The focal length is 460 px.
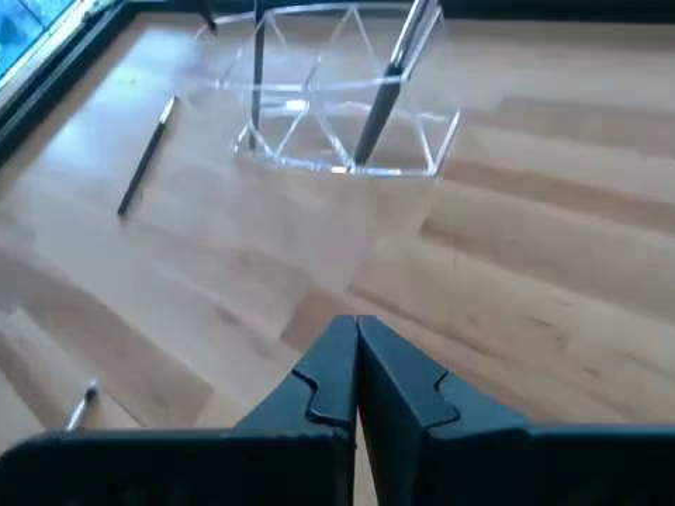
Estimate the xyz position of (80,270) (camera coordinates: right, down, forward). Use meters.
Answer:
(-0.213, 0.015, 0.372)

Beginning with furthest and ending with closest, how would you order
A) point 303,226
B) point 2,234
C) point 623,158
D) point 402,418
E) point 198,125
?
point 2,234, point 198,125, point 303,226, point 623,158, point 402,418

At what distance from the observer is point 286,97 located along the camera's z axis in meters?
0.383

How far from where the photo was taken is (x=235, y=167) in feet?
1.192

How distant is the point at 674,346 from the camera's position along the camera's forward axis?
0.199 meters

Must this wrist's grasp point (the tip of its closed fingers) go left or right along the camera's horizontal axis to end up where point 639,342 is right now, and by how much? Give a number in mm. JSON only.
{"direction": "right", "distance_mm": 125}

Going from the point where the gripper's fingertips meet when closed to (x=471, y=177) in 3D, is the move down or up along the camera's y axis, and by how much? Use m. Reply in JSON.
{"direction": "up", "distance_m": 0.064}

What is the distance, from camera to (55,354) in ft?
1.095

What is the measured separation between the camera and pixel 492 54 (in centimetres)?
32.1

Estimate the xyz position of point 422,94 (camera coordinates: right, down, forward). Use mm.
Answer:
(59, -111, 327)

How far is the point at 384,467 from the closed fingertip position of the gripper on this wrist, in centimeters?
3.5

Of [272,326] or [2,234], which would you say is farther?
[2,234]

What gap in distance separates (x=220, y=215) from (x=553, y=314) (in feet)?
0.762

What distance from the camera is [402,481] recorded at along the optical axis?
0.230ft

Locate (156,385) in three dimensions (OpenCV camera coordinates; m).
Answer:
(-0.115, 0.084, 0.286)

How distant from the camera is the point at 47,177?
1.544ft

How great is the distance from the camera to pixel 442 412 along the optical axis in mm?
63

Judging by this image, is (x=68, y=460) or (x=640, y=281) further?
(x=640, y=281)

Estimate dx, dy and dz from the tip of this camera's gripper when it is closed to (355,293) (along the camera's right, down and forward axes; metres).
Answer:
(0.004, 0.004, 0.158)

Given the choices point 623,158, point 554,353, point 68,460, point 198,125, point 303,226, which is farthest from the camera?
point 198,125

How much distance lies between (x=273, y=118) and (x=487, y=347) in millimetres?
249

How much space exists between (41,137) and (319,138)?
383 mm

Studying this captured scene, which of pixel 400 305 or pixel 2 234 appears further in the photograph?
pixel 2 234

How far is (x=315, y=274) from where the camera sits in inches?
11.19

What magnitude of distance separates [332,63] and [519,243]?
22.9cm

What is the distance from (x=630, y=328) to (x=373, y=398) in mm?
175

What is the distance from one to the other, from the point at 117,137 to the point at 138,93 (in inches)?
2.45
